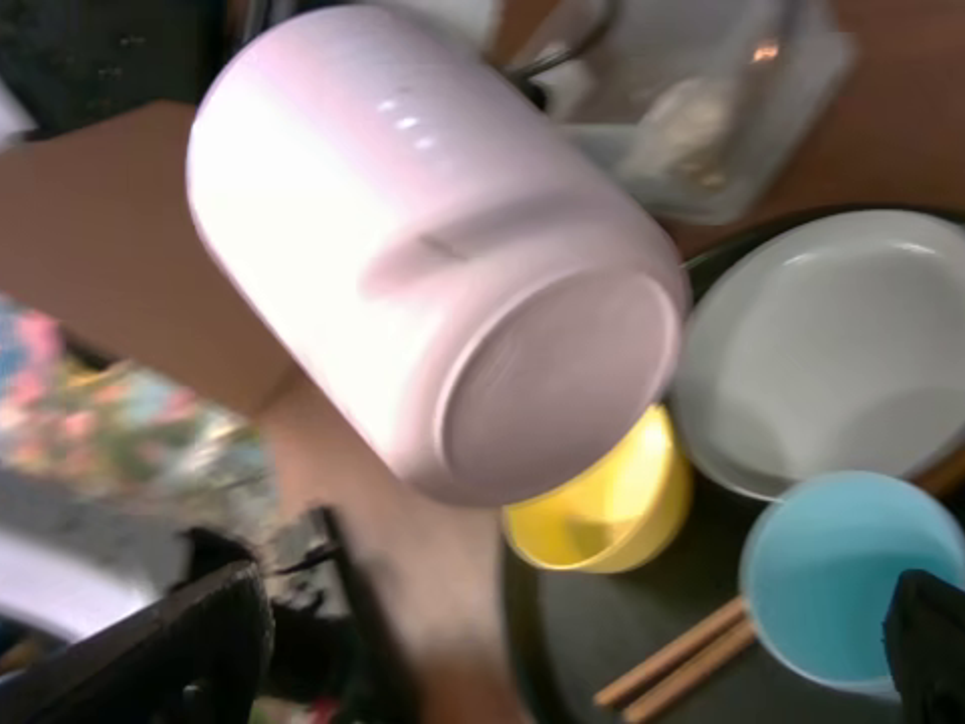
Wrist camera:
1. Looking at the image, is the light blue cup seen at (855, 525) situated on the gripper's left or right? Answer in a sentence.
The side of the gripper that the light blue cup seen at (855, 525) is on is the right.
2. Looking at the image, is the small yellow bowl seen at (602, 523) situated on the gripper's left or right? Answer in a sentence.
The side of the gripper that the small yellow bowl seen at (602, 523) is on is the right.
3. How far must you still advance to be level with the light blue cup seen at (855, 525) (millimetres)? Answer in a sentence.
Moving straight along its axis, the tool tip reaches the level of the light blue cup seen at (855, 525) after 138 millimetres.
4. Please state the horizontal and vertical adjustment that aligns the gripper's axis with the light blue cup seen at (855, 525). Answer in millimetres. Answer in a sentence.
Aligning the claw with the light blue cup seen at (855, 525) in the gripper's frame takes 111 millimetres to the right and 97 millimetres down.
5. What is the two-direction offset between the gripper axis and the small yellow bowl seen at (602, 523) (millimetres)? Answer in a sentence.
Aligning the claw with the small yellow bowl seen at (602, 523) in the gripper's frame takes 16 millimetres to the right and 201 millimetres down.
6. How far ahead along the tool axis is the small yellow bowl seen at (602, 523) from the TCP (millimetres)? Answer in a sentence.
The forward distance from the fingertips along the approach axis to the small yellow bowl seen at (602, 523) is 269 millimetres.
